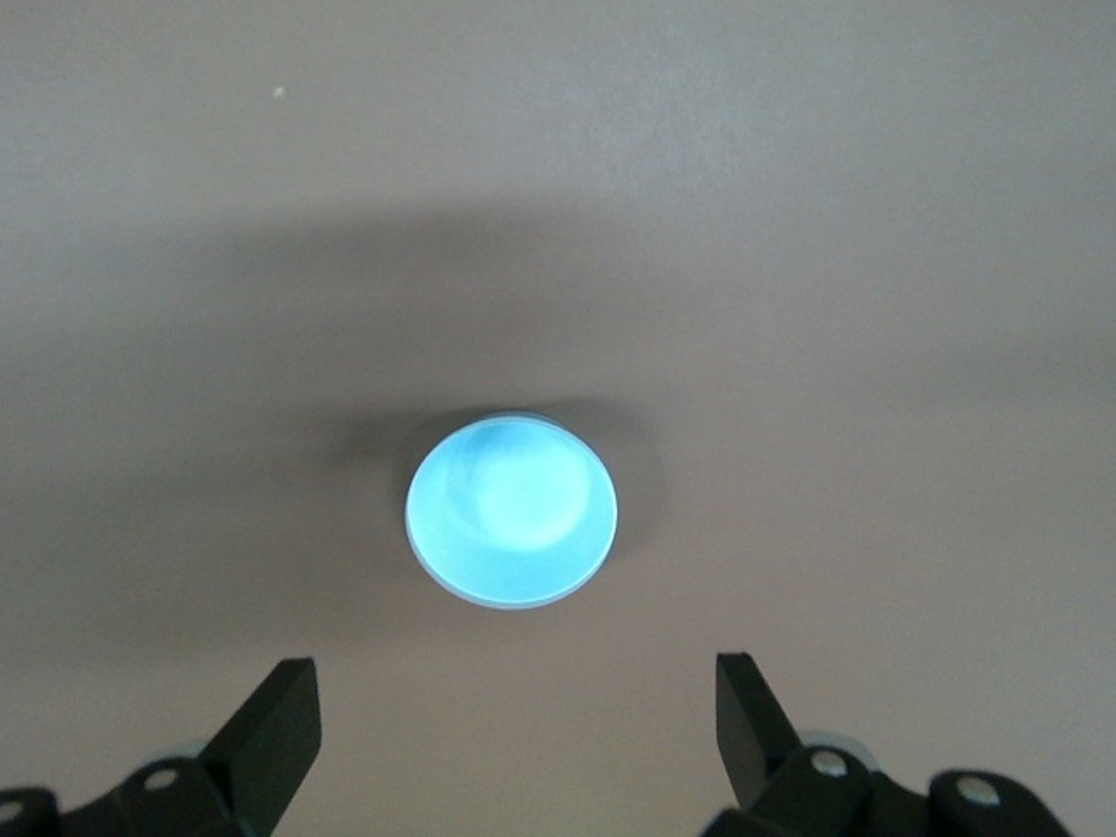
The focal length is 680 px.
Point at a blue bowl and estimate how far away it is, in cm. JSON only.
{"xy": [513, 510], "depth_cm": 43.0}
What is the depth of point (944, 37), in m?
0.346
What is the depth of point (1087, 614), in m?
0.472
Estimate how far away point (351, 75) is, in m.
0.348
